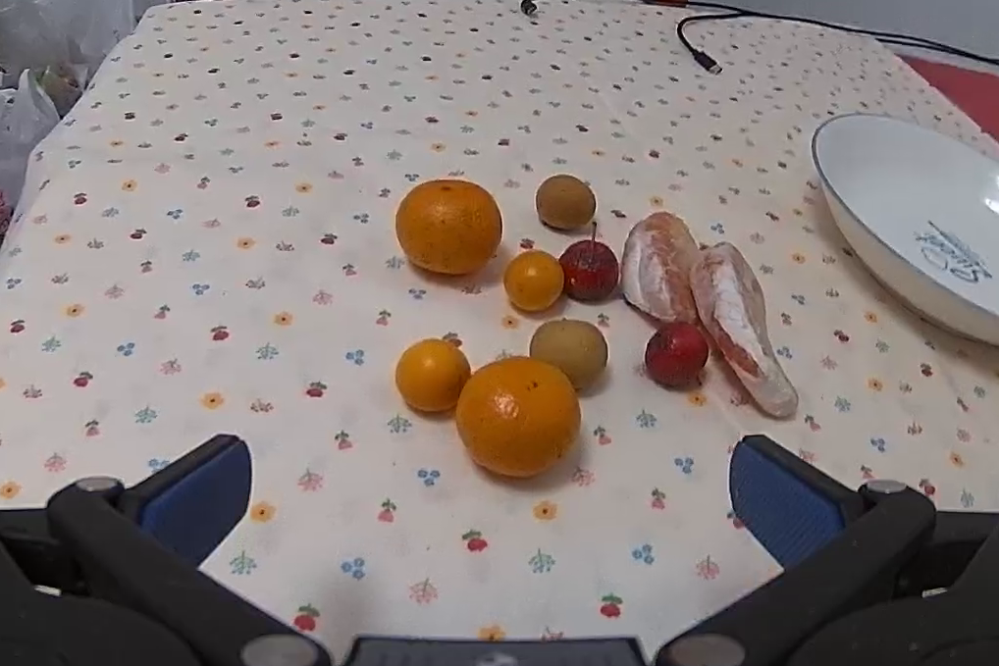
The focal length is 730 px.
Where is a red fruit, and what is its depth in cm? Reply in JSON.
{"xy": [678, 350], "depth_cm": 26.3}
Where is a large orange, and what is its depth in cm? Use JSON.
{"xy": [449, 222], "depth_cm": 28.8}
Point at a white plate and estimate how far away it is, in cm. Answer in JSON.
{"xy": [962, 235], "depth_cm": 38.8}
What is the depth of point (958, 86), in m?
0.65
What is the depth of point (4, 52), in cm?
134.5
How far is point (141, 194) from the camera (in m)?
0.33
